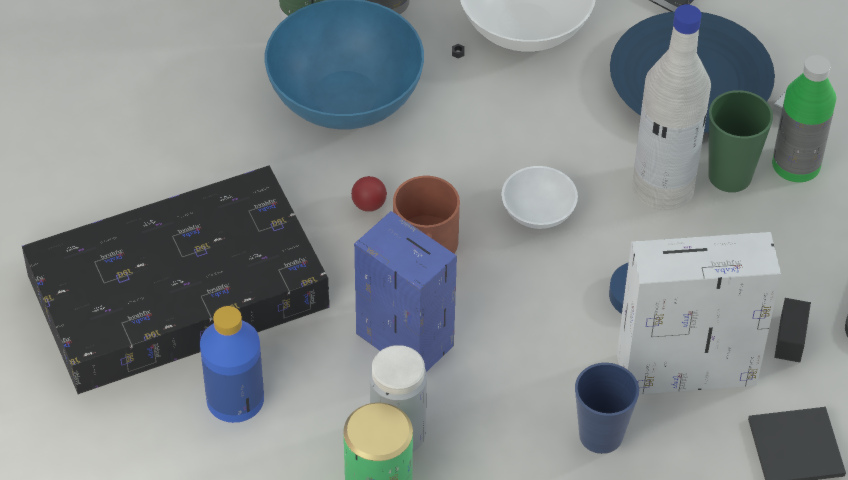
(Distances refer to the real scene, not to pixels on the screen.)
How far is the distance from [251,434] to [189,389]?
95 millimetres

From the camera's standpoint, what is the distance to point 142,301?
2.599 meters

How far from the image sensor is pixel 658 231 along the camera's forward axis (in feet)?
9.005

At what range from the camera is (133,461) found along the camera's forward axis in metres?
2.535

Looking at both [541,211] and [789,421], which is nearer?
[789,421]

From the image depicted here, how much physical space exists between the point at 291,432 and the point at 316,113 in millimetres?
419

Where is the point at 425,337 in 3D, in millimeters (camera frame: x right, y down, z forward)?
(2, 109, 2556)

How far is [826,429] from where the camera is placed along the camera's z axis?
2561 millimetres

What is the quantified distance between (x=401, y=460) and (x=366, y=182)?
1.410 ft

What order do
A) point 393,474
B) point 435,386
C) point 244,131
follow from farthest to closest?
point 244,131 → point 435,386 → point 393,474

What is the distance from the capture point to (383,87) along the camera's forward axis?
287.6cm

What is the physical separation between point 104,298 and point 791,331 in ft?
2.574

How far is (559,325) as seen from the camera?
2657mm

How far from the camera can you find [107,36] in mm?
2934

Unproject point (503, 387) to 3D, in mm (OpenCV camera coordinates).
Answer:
(91, 168, 2602)

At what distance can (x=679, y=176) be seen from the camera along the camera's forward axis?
2.718 meters

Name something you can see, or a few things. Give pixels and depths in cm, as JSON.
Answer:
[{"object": "tile", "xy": [797, 445], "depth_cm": 254.8}, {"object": "box", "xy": [698, 311], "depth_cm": 248.1}]

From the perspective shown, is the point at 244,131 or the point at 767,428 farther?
the point at 244,131
